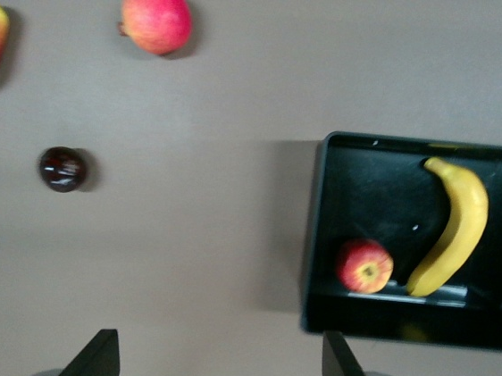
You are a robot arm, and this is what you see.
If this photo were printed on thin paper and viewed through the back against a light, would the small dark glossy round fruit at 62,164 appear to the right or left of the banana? Right
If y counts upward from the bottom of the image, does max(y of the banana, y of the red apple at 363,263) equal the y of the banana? Yes
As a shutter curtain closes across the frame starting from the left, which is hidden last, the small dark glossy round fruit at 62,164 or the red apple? The red apple
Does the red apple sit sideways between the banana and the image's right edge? No
